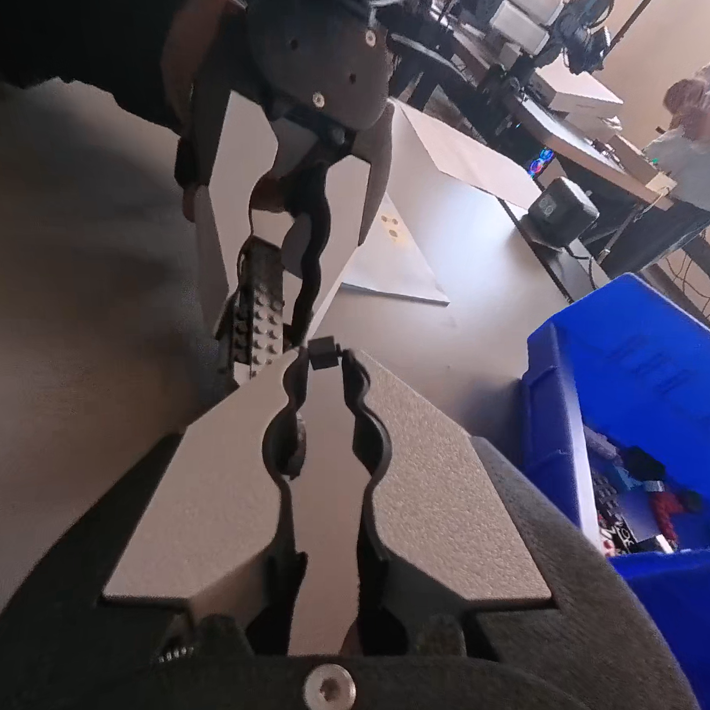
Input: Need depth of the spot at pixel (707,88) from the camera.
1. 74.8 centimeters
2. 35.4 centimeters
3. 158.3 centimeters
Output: 3. 158.3 centimeters
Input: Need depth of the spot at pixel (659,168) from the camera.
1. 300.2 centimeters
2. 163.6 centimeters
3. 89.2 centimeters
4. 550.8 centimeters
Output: 2. 163.6 centimeters
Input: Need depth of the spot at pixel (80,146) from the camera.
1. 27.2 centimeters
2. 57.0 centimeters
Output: 1. 27.2 centimeters
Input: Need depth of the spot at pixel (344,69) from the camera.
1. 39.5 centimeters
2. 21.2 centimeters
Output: 2. 21.2 centimeters
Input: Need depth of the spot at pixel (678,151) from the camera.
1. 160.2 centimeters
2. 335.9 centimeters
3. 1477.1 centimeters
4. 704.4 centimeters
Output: 1. 160.2 centimeters
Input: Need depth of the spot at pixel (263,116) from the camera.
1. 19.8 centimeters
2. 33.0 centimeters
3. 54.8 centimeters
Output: 1. 19.8 centimeters
